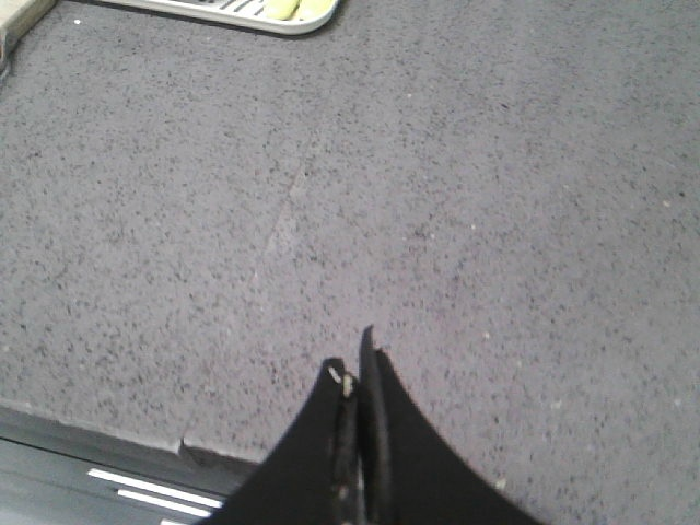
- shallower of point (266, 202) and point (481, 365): Point (481, 365)
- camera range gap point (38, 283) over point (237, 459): 5 cm
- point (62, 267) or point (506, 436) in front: Point (506, 436)
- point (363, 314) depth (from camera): 28 cm
